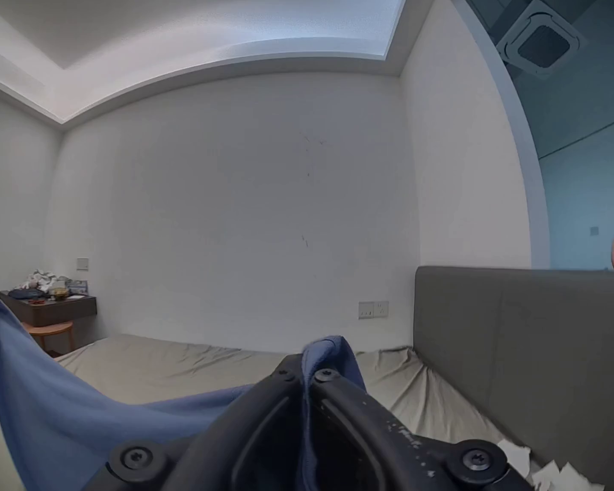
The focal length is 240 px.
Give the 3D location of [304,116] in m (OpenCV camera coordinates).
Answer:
(-0.019, -0.828, 1.421)

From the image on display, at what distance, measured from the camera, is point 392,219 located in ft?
4.458

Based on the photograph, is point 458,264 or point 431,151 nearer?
point 458,264

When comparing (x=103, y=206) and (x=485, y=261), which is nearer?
(x=485, y=261)

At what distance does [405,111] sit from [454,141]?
675 millimetres

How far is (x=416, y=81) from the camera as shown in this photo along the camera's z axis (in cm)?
117.7

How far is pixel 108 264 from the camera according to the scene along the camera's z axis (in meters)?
1.389

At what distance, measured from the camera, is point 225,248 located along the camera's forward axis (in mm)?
1373

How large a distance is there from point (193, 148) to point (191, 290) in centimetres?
92.1

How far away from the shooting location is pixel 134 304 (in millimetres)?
1365

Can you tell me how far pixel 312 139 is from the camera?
4.616ft

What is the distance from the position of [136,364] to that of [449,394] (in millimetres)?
1451

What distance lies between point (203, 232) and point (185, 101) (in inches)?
40.57

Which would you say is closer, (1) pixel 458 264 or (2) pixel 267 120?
(1) pixel 458 264

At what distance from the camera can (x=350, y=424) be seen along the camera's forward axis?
59 millimetres

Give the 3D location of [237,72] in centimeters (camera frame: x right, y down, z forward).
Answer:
(-50.6, -125.2, 142.2)

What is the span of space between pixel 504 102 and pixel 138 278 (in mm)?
2096

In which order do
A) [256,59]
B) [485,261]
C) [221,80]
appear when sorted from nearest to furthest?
[485,261], [256,59], [221,80]

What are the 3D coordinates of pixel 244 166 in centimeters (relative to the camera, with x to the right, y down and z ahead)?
(-38.0, -48.0, 140.5)

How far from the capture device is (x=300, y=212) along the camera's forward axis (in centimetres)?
137.7

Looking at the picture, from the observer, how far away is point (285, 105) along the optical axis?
143.1 centimetres

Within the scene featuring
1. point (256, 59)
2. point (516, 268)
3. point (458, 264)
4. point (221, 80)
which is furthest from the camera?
point (221, 80)

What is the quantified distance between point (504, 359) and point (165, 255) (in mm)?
1740
